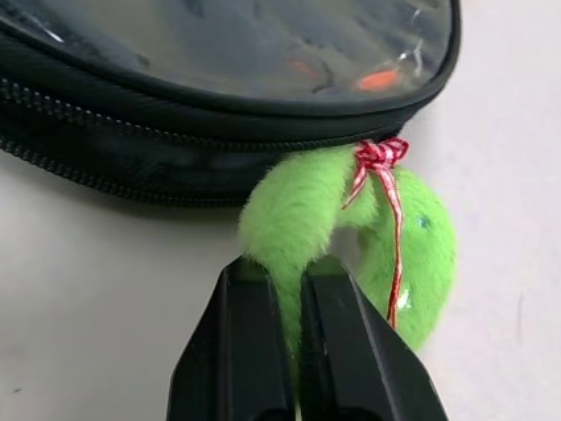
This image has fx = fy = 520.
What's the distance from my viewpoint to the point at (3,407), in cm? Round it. 10 centimetres
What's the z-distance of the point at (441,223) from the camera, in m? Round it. 0.13 metres
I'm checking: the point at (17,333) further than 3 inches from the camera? Yes
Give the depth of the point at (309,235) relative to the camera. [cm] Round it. 9 centimetres
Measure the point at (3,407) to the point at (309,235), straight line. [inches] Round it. 3 inches
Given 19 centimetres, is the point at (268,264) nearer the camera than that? Yes
